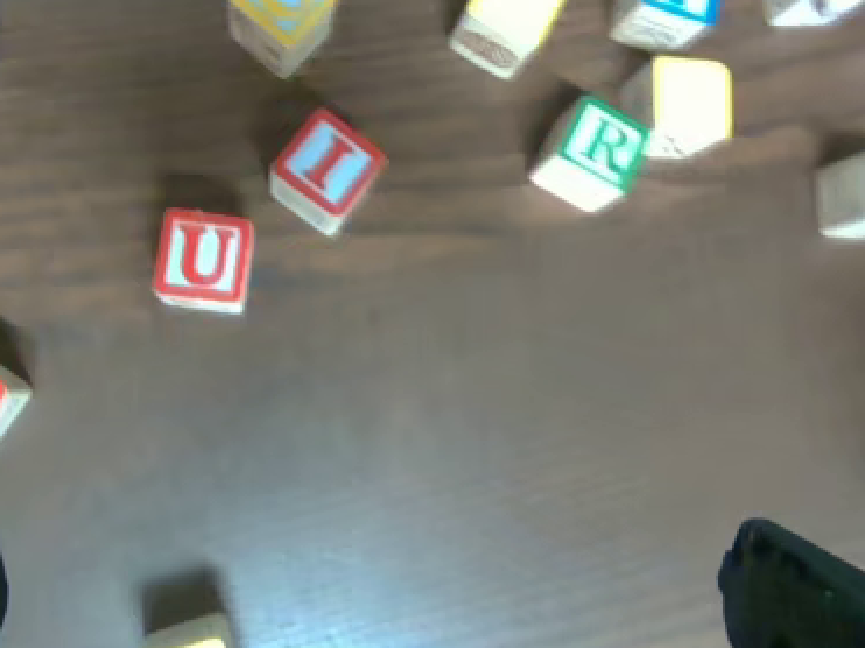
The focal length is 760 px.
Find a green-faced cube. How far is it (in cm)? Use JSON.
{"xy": [588, 166], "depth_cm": 27.9}
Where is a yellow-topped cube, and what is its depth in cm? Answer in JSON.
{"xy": [516, 5], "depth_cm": 28.3}
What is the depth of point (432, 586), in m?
0.28
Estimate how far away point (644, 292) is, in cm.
31.0
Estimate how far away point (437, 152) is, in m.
0.30
